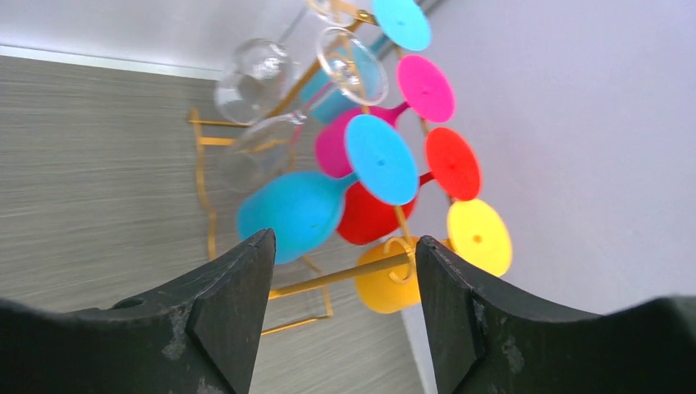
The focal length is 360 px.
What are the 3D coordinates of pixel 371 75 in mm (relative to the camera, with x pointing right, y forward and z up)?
(18, 295, 102)

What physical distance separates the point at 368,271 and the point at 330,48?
0.21m

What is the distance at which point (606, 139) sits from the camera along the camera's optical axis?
437mm

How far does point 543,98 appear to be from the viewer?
0.49 metres

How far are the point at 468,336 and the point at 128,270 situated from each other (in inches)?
18.82

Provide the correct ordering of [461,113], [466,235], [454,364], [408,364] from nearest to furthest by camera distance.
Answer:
[454,364], [466,235], [461,113], [408,364]

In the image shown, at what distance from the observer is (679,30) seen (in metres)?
0.38

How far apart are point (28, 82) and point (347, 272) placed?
1.543 ft

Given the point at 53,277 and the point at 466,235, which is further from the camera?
the point at 53,277

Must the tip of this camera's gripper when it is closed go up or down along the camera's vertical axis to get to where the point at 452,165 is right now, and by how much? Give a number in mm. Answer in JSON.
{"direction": "up", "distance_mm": 48}

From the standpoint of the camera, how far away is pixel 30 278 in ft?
1.27

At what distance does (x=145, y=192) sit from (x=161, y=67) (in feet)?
0.69

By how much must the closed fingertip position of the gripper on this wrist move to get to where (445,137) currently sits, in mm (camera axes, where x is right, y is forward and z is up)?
(93, 188, 75)

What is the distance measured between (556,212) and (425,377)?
382 mm

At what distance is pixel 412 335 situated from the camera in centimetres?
66.8

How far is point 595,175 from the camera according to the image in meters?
0.45

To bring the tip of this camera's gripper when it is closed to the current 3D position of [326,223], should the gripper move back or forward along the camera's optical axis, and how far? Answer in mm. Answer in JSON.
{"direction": "forward", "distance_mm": 169}

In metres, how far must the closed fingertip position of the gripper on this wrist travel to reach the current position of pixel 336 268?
0.48

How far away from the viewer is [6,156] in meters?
0.41

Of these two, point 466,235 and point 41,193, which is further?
point 41,193

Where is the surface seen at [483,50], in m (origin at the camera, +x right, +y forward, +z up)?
(0.207, 0.546, 0.229)

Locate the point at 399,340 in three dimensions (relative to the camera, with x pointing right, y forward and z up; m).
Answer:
(0.090, 0.648, -0.260)

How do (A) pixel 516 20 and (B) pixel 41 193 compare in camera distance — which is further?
(A) pixel 516 20

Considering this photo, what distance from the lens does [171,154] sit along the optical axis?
1.709 feet

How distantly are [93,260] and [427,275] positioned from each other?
0.46m

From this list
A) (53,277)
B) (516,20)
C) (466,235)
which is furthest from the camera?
(516,20)

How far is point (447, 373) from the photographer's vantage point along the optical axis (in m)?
0.10
